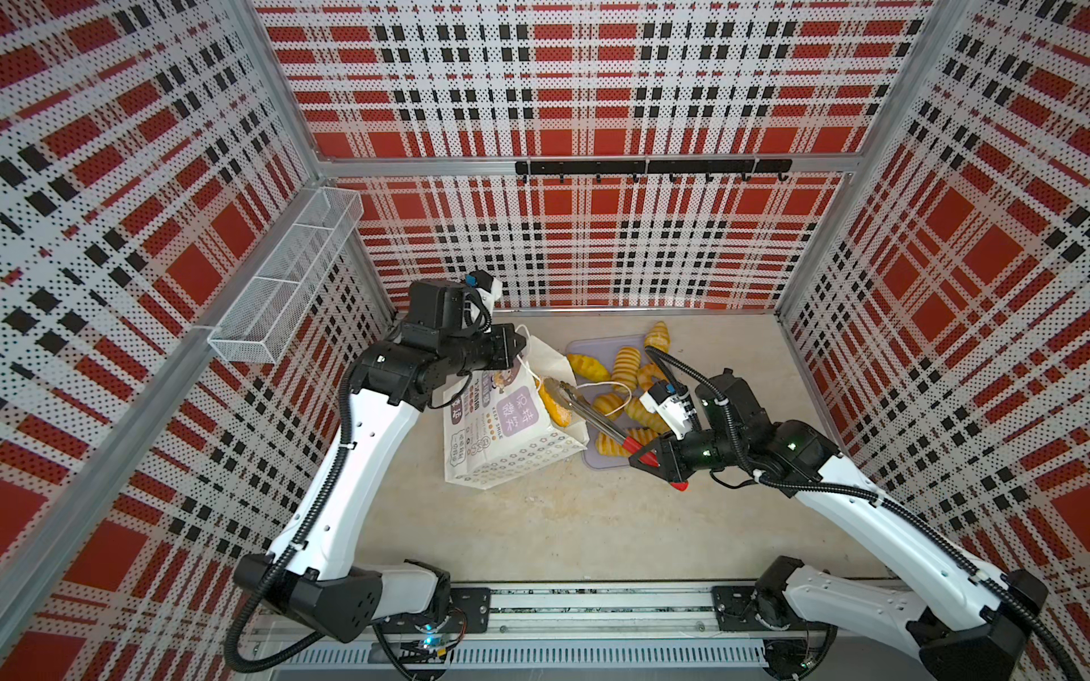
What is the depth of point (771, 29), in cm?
74.0
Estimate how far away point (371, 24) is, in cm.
73.1
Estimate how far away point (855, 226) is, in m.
0.96
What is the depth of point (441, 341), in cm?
53.5
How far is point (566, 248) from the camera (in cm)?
113.0
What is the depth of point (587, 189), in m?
0.99
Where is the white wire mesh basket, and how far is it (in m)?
(259, 325), 0.693 m
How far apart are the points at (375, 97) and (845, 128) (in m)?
0.96
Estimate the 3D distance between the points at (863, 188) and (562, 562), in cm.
103.7
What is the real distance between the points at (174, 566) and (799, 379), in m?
1.27
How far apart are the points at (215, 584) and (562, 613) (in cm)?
56.9
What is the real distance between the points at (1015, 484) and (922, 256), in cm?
41.1
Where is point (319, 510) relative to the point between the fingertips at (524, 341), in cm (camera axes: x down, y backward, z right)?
16.9, 30.1, -16.2
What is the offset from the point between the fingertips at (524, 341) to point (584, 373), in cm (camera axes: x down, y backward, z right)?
7.4, -36.9, 11.4
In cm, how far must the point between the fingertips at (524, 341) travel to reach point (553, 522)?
40.3
